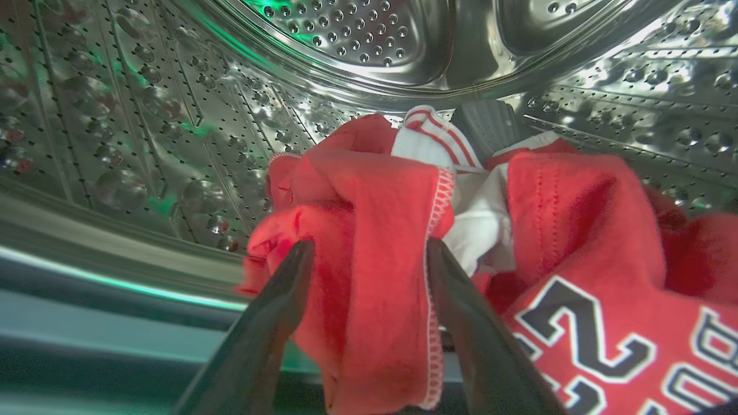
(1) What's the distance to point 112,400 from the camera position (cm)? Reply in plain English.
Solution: 10.3 cm, roughly.
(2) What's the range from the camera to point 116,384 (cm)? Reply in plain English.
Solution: Looks like 10.6 cm.
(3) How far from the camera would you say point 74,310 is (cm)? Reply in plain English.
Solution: The camera is 11.0 cm from point 74,310.
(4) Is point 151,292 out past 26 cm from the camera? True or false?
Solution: false
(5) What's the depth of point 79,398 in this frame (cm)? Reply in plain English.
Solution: Somewhere near 9.7 cm.
